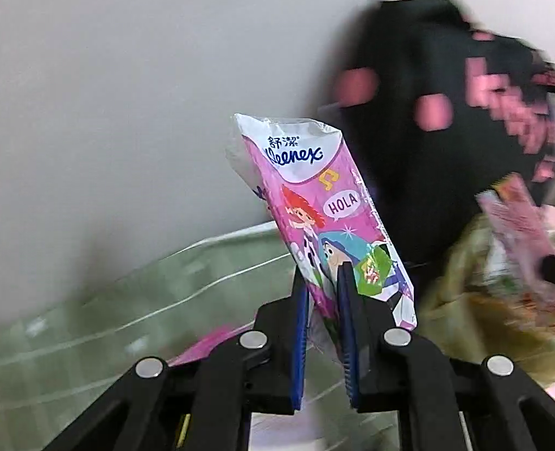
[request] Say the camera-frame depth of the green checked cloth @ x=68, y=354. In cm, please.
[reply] 25.4
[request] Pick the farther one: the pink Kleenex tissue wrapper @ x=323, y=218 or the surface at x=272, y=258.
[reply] surface at x=272, y=258
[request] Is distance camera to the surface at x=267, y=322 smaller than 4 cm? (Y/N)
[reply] N
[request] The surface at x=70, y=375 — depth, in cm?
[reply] 24.0
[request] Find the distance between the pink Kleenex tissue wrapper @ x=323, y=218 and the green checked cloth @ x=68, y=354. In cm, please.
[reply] 28.3
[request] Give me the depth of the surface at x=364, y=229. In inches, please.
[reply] 5.1
